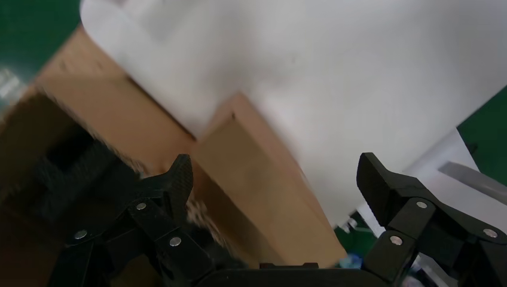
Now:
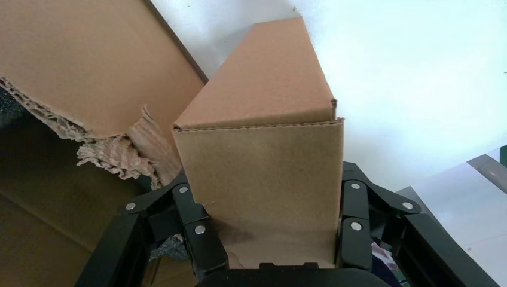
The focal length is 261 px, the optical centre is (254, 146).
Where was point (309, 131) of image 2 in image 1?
[231, 138]
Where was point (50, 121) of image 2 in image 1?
[131, 163]
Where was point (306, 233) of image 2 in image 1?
[246, 185]
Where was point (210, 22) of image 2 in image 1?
[199, 110]
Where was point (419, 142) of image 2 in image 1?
hidden
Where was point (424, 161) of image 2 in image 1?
hidden
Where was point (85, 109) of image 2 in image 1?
[144, 157]
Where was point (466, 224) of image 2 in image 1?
hidden
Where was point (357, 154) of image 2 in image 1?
[323, 177]
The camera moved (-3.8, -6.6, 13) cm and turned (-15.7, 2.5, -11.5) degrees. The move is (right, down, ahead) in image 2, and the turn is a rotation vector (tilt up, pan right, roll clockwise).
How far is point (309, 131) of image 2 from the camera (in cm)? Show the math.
Match in image 1: (231, 138)
Lens distortion: small
Without the rotation = (231, 138) rotated by (15.7, -2.5, 11.5) degrees = (228, 58)
Shift in x = 228 − 309 = -81 px
Pixels from centre = 228 − 254 = -26 px
Depth = (focal length × move right − pixels from centre × move ahead) / shift = (261 × (-3.8) − (-26) × 13) / (-81) = (-991.8 − (-338)) / (-81) = -653.8 / (-81) = 8.1 cm
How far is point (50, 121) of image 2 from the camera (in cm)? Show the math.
Match in image 1: (131, 163)
Lens distortion: small
Without the rotation = (131, 163) rotated by (15.7, -2.5, 11.5) degrees = (119, 63)
Shift in x = 119 − 50 = 69 px
Pixels from centre = 119 − 254 = -135 px
Depth = (focal length × move right − pixels from centre × move ahead) / shift = (261 × (-3.8) − (-135) × 13) / 69 = (-991.8 − (-1755)) / 69 = 763.2 / 69 = 11.1 cm
